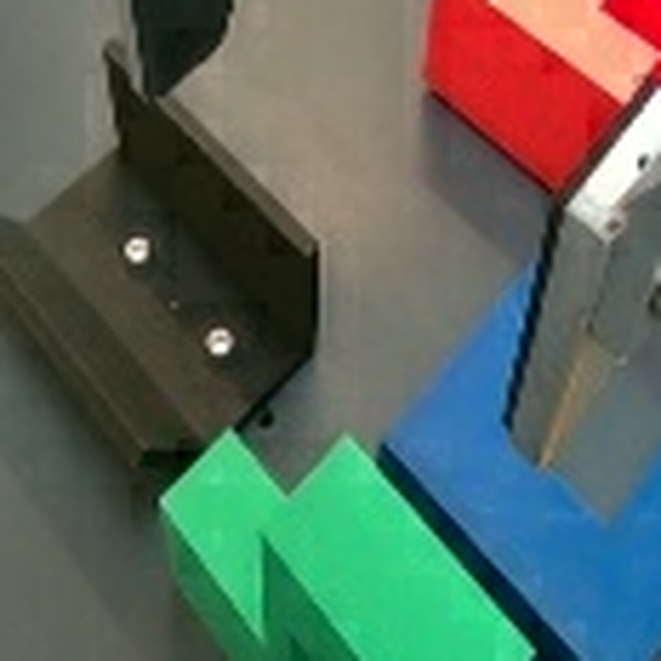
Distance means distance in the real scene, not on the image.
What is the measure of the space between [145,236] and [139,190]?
2.1 centimetres

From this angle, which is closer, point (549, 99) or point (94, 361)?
point (94, 361)

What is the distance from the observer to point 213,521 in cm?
27.1

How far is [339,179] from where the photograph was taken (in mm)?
401

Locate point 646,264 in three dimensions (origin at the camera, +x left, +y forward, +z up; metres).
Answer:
(-0.038, 0.109, 0.006)

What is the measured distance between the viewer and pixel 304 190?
398mm

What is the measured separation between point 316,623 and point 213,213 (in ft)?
0.577

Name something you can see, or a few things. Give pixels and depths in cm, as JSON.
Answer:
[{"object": "fixture", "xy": [145, 287], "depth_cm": 36.2}]

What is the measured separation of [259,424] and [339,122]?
130mm

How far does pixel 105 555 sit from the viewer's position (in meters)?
0.313

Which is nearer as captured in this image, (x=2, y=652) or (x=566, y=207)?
(x=566, y=207)

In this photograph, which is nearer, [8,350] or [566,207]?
[566,207]

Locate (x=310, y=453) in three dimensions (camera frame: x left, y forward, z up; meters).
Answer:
(0.008, 0.336, -0.035)

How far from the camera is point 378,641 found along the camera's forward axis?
19.9 centimetres

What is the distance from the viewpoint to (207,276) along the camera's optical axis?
1.202ft

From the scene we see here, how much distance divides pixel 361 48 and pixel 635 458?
201 millimetres

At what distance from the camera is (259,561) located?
0.872 ft

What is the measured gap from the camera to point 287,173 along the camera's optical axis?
40.2 cm
